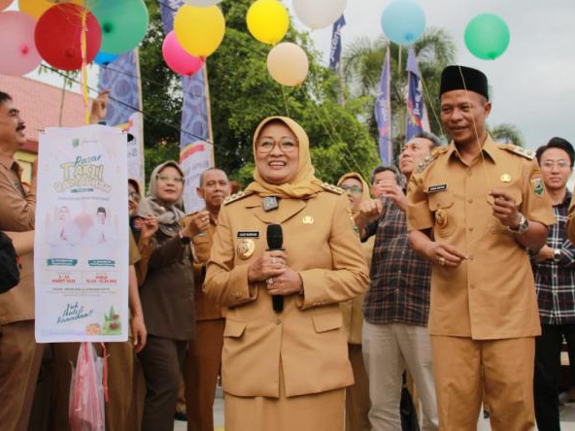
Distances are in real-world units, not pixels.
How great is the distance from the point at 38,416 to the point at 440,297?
3.27 meters

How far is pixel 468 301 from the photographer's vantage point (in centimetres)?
443

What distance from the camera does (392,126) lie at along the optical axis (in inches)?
1368

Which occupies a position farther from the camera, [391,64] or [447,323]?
[391,64]

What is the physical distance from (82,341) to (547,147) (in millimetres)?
3968

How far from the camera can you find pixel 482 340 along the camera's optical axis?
4387 mm

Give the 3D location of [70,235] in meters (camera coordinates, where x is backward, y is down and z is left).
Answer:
(-4.40, 0.11, 1.21)

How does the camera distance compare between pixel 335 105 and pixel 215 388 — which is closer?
pixel 215 388

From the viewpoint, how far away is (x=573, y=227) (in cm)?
429

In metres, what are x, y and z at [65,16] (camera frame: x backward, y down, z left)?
(-5.66, -1.42, 1.59)

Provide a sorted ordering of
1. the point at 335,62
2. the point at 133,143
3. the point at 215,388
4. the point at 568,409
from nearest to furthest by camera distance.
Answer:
the point at 215,388
the point at 568,409
the point at 133,143
the point at 335,62

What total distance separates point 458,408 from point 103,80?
36.1 ft

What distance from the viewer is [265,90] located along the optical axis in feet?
84.9

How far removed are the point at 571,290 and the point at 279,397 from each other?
271 cm

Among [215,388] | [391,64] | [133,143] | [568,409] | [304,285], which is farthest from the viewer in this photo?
[391,64]

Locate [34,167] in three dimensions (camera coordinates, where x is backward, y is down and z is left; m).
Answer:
(-5.19, -0.32, 1.66)

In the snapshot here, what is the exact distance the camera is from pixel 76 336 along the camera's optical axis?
14.5 feet

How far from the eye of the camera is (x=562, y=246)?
19.8 feet

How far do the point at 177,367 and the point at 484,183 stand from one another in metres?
2.93

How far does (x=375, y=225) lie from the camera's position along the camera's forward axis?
6.49m

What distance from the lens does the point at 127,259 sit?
4.50 meters

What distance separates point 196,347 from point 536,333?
10.5 ft

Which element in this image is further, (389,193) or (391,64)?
(391,64)
